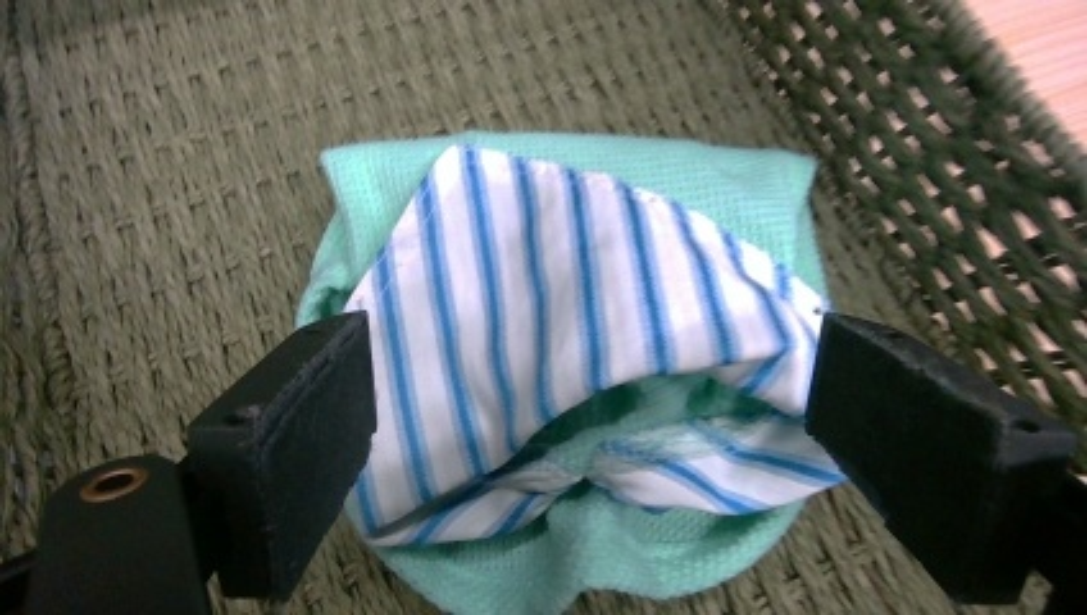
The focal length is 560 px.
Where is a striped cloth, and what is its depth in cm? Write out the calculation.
Location: (552, 288)
Edge pixels: (562, 168), (592, 481)
Span in pixels = √((592 - 562)² + (481 - 168)²) = 314 px
Real span ≈ 7.7 cm
Depth = focal length × real span / span in pixels = 560 × 7.7 / 314 = 13.7 cm
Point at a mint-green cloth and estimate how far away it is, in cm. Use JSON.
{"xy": [606, 544], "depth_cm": 13.5}
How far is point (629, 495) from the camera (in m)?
0.13
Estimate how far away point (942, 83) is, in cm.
14.5
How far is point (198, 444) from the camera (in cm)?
6.2
